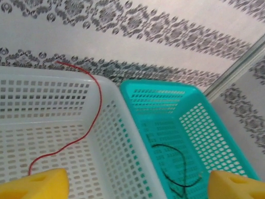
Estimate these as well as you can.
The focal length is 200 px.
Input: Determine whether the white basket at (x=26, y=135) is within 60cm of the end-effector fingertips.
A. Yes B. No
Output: A.
